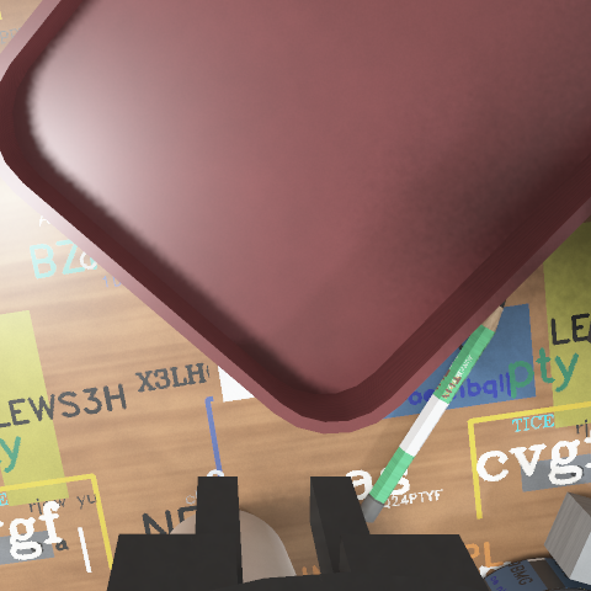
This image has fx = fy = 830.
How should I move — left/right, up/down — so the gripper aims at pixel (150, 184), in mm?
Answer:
Left: 40 millimeters, then up: 32 millimeters
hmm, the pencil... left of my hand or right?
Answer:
Right
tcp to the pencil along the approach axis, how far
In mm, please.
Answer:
Approximately 214 millimeters
